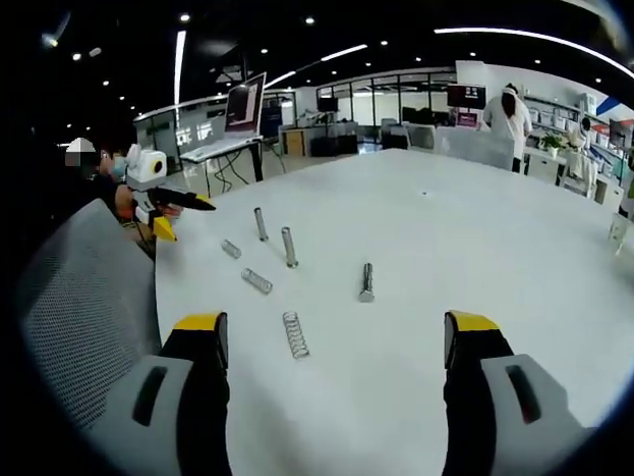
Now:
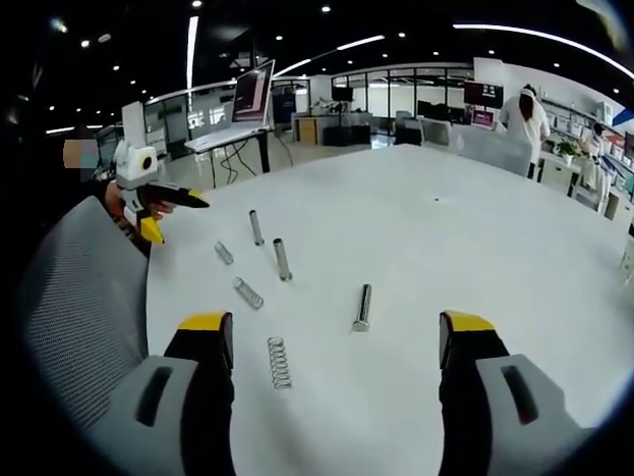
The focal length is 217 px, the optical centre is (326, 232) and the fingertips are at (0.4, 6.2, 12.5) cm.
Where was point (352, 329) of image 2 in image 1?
[358, 300]
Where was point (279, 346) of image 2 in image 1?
[293, 321]
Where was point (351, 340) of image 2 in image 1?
[358, 308]
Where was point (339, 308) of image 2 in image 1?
[344, 284]
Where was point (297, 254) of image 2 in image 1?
[302, 244]
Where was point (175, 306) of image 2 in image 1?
[185, 298]
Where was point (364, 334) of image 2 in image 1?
[370, 305]
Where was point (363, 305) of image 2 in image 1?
[367, 280]
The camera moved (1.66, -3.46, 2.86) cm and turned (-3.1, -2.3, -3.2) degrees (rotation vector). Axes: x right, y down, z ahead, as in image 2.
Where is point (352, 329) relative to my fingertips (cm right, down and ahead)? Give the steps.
Same point in image 1: (358, 300)
Lens distortion: too large to triangulate
Depth by eye ~ 21.3 cm
Right of the camera ~ 2.8 cm
Down from the camera ~ 10.4 cm
Offset = (right, down, depth) - fingertips = (2.8, 10.4, 21.3) - (0.4, 6.2, 12.5) = (2.4, 4.2, 8.8) cm
Would the fingertips close on that exact spot? no
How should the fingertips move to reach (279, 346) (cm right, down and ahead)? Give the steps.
Same point in image 1: (293, 321)
Lens distortion: too large to triangulate
Depth by eye ~ 19.6 cm
Right of the camera ~ -4.8 cm
Down from the camera ~ 11.6 cm
Offset = (right, down, depth) - fingertips = (-4.8, 11.6, 19.6) - (0.4, 6.2, 12.5) = (-5.2, 5.4, 7.1) cm
Would the fingertips close on that exact spot? no
